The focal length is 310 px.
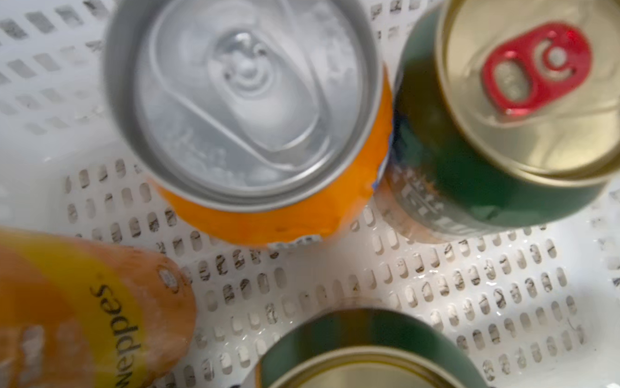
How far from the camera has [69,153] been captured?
192 mm

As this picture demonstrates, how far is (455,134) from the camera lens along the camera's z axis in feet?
0.208

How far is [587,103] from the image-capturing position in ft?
0.195

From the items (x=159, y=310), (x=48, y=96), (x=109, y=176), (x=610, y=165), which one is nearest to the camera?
(x=610, y=165)

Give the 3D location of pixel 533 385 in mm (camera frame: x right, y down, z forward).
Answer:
(122, 98, 144)

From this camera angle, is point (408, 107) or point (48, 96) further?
point (48, 96)

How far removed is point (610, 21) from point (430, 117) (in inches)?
1.69

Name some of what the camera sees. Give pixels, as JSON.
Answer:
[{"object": "dark green can", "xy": [373, 375]}]

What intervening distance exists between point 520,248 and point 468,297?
0.041m

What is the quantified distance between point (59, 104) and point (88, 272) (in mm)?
100

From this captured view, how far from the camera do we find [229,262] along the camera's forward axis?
0.176 metres

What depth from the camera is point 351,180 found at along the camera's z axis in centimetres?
6.5

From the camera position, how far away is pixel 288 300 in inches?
6.72

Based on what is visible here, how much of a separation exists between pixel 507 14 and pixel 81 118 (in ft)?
0.629

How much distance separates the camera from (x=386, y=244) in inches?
6.67

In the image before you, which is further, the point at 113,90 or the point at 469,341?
the point at 469,341

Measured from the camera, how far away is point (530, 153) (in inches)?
2.35

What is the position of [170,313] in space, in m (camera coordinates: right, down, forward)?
(-0.059, 0.049, 0.142)
